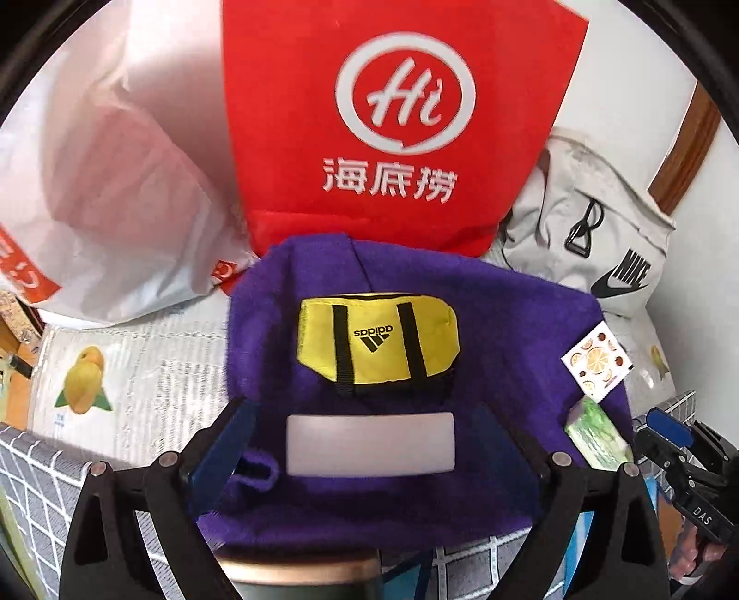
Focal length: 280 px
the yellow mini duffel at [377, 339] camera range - 19.0 centimeters.
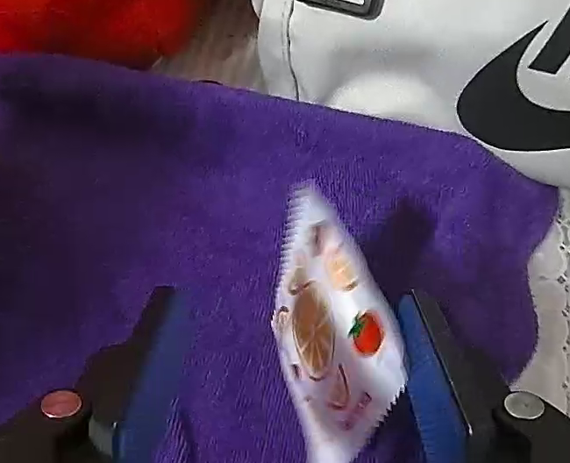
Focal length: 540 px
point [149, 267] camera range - 20.2 centimeters.
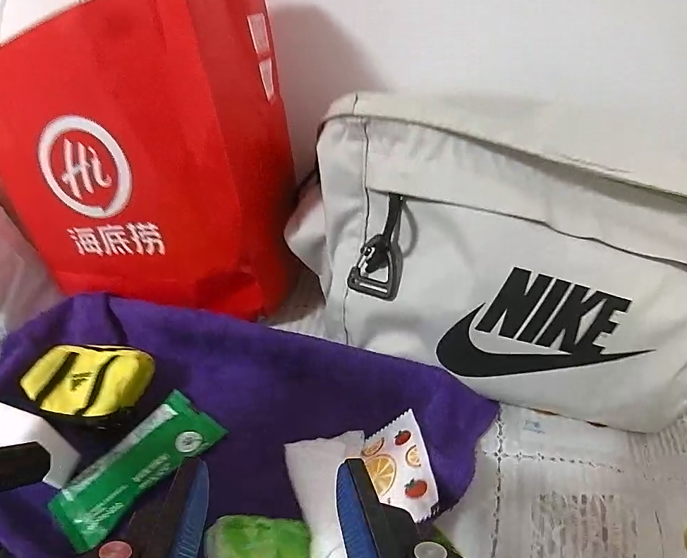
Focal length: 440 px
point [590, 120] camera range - 25.6 centimeters.
